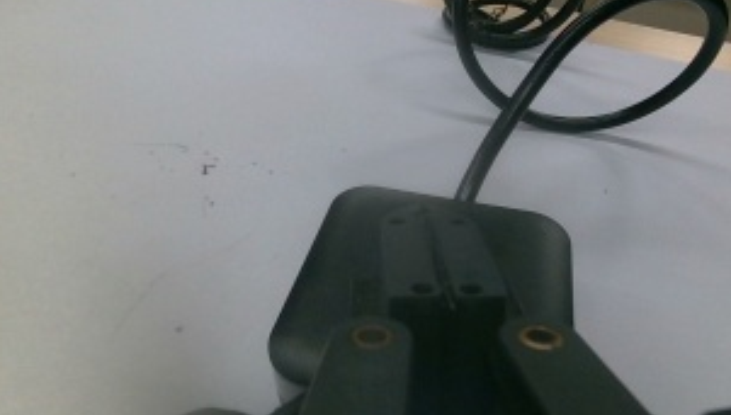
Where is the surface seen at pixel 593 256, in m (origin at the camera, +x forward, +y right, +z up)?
(0.195, 0.085, -0.018)

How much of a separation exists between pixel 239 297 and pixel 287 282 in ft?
0.057

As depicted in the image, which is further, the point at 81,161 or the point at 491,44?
the point at 491,44

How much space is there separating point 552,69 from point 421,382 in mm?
140

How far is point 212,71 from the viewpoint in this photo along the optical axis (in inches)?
11.99

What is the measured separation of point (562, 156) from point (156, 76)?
0.223m

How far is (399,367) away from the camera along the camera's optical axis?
0.211 feet

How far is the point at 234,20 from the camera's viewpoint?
1.167 feet

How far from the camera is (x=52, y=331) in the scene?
6.86 inches

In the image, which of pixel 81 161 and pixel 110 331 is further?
pixel 81 161

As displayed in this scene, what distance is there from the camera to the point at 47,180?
0.233 m

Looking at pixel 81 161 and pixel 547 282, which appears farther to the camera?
pixel 81 161

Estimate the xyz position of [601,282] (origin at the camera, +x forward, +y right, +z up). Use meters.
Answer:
(0.186, 0.084, -0.027)

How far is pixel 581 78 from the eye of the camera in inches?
11.61

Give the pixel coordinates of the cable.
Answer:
(591,49)

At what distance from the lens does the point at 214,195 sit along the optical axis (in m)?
0.224

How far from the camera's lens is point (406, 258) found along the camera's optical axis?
0.089m

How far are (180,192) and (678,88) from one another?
0.220 meters
